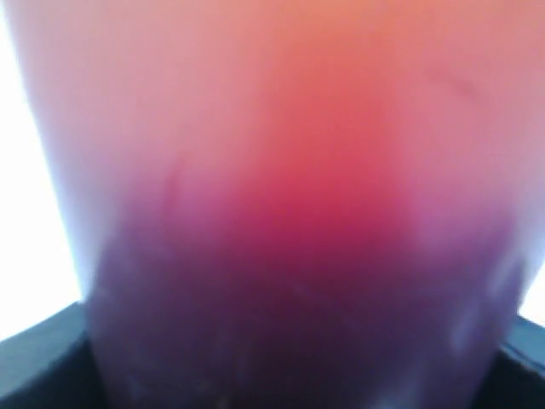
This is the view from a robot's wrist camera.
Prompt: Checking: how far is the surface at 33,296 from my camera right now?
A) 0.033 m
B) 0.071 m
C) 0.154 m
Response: C

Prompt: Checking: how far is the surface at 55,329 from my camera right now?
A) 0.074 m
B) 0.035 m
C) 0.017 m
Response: A

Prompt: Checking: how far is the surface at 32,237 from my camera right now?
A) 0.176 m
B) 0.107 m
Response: A

